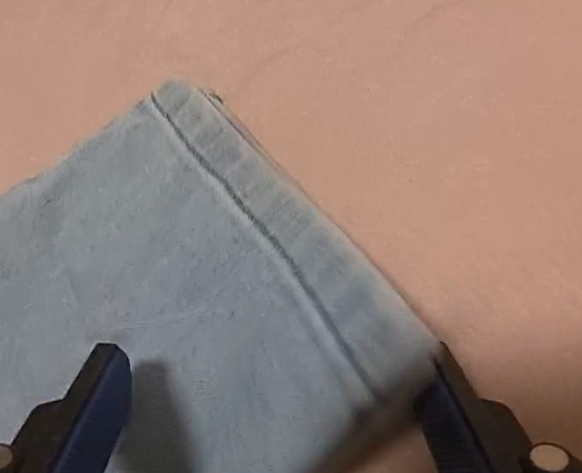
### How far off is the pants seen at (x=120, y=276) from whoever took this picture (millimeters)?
154 mm

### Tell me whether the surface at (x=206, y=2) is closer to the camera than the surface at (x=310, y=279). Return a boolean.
false

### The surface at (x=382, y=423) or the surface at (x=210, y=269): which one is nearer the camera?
the surface at (x=382, y=423)

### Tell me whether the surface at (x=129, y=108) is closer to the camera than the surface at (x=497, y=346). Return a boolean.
false

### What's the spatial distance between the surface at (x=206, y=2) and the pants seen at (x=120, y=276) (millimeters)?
157 mm

